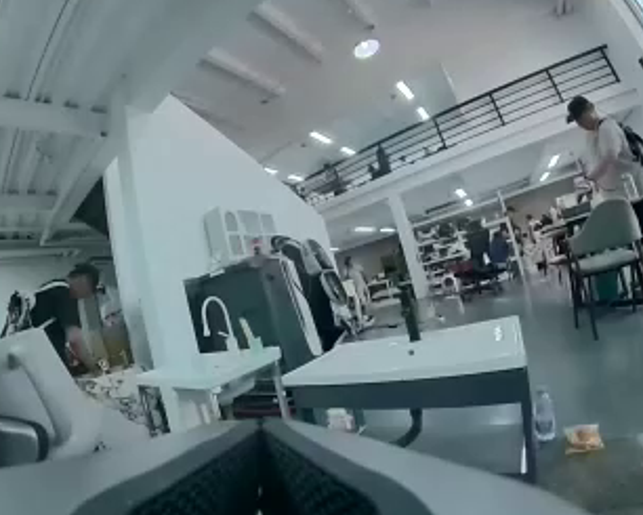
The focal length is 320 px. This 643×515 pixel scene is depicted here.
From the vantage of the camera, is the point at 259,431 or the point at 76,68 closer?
the point at 259,431

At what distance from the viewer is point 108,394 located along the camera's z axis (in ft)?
5.224

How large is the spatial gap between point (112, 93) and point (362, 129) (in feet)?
18.844

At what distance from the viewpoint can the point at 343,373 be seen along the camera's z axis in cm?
90.2

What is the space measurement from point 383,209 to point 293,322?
183.56 inches

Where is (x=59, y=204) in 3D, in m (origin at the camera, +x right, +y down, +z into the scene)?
(-2.946, -0.632, 2.863)

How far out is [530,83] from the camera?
5.109 meters

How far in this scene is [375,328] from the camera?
4335 millimetres

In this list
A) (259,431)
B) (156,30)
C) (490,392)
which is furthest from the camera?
(156,30)

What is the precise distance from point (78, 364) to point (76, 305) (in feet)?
1.281

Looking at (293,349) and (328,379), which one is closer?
(328,379)

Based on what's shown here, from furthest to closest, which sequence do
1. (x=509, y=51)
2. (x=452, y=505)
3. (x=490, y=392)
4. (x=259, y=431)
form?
(x=509, y=51)
(x=490, y=392)
(x=259, y=431)
(x=452, y=505)

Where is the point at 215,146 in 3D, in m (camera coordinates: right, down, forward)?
(-1.393, -1.514, 3.977)

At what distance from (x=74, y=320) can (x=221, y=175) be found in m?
2.765

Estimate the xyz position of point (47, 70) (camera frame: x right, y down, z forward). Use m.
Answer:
(-1.806, -1.315, 1.498)

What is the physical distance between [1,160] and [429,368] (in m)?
3.696

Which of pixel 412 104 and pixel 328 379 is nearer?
pixel 328 379

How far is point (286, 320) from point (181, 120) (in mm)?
2980

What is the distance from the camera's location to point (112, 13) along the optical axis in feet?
4.453

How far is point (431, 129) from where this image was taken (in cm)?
625.2

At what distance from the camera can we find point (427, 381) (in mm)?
751

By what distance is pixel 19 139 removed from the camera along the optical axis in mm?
1932

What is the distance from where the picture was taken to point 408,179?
20.177 ft
